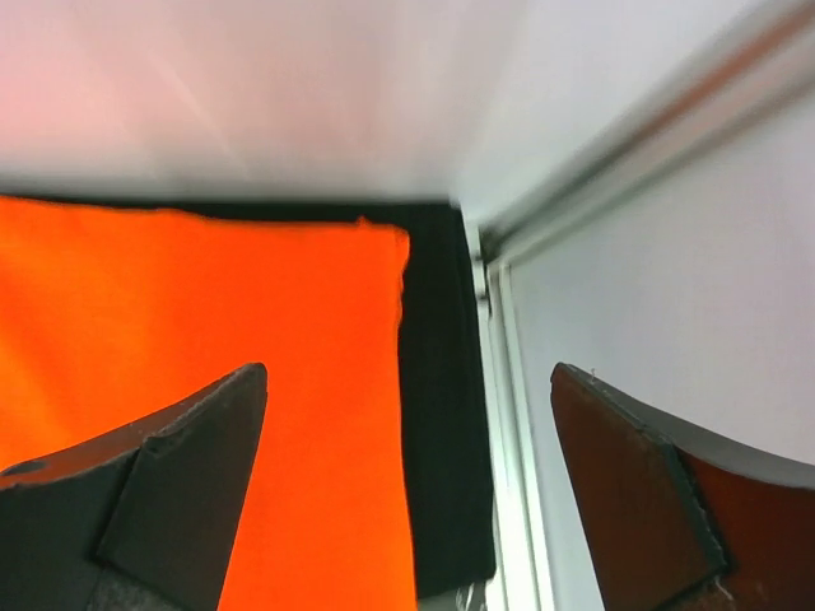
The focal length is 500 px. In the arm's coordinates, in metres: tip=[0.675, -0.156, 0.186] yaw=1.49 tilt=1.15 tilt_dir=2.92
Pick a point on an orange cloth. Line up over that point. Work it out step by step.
Orange cloth: at (131, 306)
Spot straight below the gripper: (344, 404)
Offset right in the picture ~ -0.105 m
Offset up in the picture ~ 0.046 m
Picture right, in the arm's axes = (cos(yaw), sin(yaw)) = (cos(1.49), sin(1.49)) = (0.081, 0.997)
Picture up, in the arm's axes = (-sin(yaw), cos(yaw)) = (-0.997, 0.081)
Move = offset right * picture right + offset up * picture up = -0.105 * (0.081, 0.997) + 0.046 * (-0.997, 0.081) = (-0.054, -0.101) m
New position = tip + move = (0.675, -0.156) + (-0.054, -0.101) = (0.621, -0.257) m
Length of the move = sqrt((-0.054)**2 + (-0.101)**2) = 0.115 m
Lined up to begin with (within 0.02 m)? 0.115 >= 0.02, so no
